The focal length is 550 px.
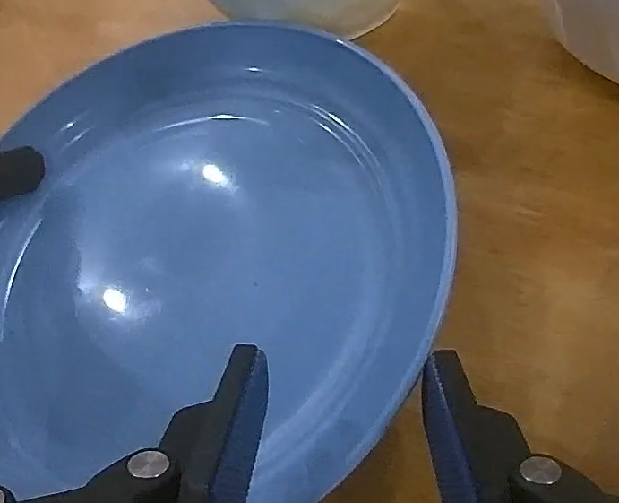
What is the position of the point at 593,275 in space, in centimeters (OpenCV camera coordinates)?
(8.5, 0.8, 15.0)

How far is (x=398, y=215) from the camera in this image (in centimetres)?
16.2

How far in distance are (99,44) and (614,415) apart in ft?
0.993

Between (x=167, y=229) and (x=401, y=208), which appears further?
(x=167, y=229)

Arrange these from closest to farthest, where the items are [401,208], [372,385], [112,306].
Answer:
[372,385] → [401,208] → [112,306]

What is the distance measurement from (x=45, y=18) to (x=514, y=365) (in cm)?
36.1

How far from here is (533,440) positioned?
13.2cm

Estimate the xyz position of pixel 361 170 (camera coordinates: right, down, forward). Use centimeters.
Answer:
(1.7, -2.6, 17.7)

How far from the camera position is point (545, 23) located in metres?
0.206

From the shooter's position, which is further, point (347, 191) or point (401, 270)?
point (347, 191)

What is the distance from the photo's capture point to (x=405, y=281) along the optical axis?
148 millimetres

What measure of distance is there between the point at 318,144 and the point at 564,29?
0.097 m

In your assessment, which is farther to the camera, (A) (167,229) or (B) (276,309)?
(A) (167,229)

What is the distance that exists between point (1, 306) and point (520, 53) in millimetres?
231

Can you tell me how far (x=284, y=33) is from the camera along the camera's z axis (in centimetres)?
19.3

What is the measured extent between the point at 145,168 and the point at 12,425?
112mm

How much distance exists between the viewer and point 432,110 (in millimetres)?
196

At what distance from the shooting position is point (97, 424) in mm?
166

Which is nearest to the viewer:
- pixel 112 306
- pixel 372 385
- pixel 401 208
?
pixel 372 385

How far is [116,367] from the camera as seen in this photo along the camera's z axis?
0.576 feet

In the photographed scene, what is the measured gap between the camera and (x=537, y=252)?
0.158 meters

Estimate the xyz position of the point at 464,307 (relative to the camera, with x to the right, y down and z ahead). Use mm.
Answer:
(45, 16, 157)

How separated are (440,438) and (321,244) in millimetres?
87
